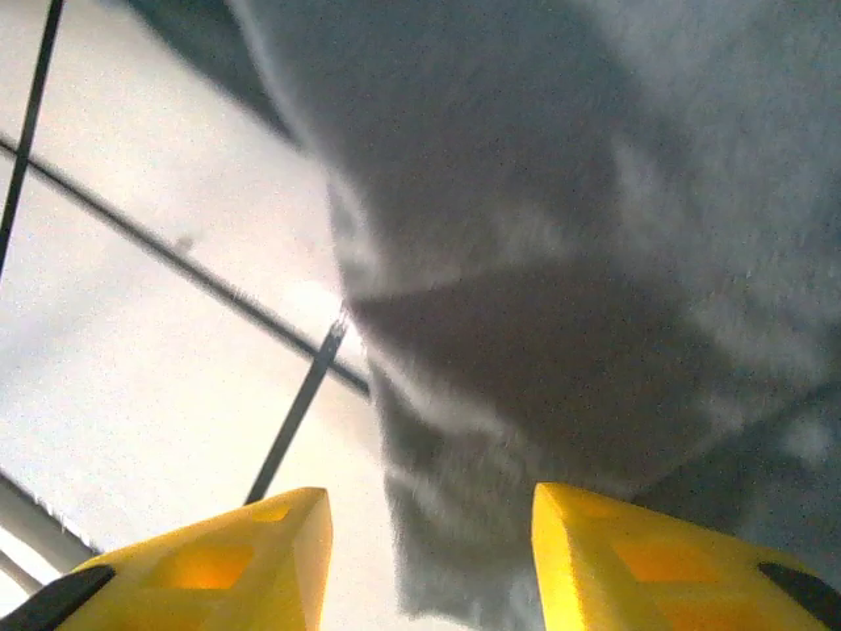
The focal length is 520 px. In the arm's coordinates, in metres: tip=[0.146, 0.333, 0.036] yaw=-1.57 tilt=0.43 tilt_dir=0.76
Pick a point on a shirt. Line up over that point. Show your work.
Shirt: at (526, 329)
Spot straight below the gripper: (463, 459)
Gap right in the image ≈ 0.014 m
Gap up in the image ≈ 0.030 m
Image right, in the arm's axes = (cos(yaw), sin(yaw)) = (cos(-1.57), sin(-1.57)) = (0.001, -1.000)
Image up, in the arm's axes = (-sin(yaw), cos(yaw)) = (1.000, 0.001)
Move = gap right · image right + gap up · image up = 0.014 · (0.001, -1.000) + 0.030 · (1.000, 0.001) = (0.030, -0.014) m
New position = tip + move = (0.146, 0.333) + (0.030, -0.014) = (0.176, 0.319) m
Length of the move = √(0.030² + (-0.014)²) = 0.033 m
Lined up before moving (within 0.02 m)? 0.033 ≥ 0.02, so no
